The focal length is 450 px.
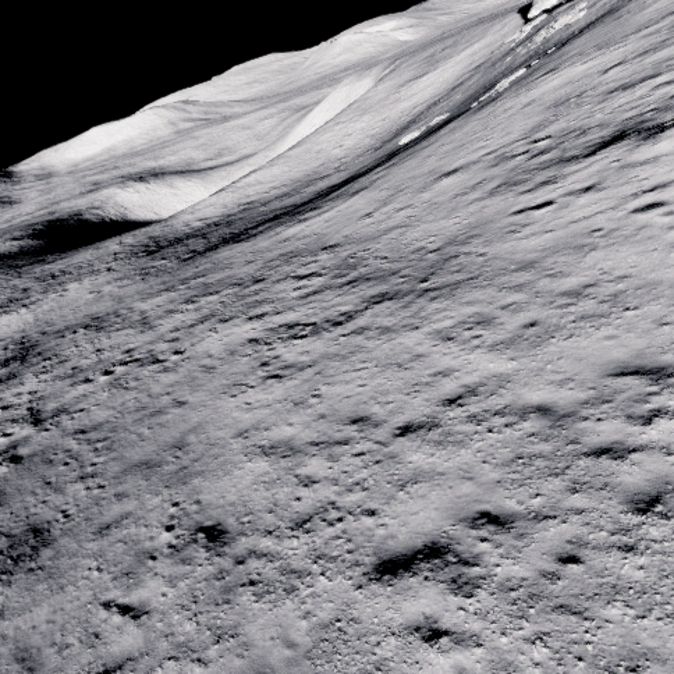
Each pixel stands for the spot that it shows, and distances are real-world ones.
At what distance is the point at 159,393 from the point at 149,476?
16.1 feet

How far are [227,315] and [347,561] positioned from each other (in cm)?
1485

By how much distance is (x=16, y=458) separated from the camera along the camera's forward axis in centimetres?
1621

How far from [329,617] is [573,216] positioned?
12.7 meters

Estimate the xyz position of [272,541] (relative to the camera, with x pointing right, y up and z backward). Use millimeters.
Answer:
(-1288, -4079, -8531)

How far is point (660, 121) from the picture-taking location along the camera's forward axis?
50.6 ft

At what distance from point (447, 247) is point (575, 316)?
6567 mm

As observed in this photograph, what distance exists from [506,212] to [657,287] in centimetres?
700

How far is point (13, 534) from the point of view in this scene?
12149 mm

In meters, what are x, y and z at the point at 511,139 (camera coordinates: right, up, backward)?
(7.91, 8.79, -21.03)

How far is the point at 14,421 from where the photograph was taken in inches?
767

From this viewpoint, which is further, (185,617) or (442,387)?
(442,387)

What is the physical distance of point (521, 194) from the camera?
16.4 metres

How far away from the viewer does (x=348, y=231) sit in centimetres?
2271

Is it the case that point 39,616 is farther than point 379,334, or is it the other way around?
point 379,334

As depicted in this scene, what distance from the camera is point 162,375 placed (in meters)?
17.8

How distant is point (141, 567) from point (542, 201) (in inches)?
619

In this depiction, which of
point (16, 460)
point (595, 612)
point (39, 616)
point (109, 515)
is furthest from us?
point (16, 460)

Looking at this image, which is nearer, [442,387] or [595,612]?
[595,612]

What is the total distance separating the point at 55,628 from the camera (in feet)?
28.6

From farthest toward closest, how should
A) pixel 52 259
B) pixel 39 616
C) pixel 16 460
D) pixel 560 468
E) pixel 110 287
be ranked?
pixel 52 259 > pixel 110 287 > pixel 16 460 > pixel 39 616 > pixel 560 468

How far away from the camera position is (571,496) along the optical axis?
6.78m

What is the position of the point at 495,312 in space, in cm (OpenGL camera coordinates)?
(410, 59, -1163)
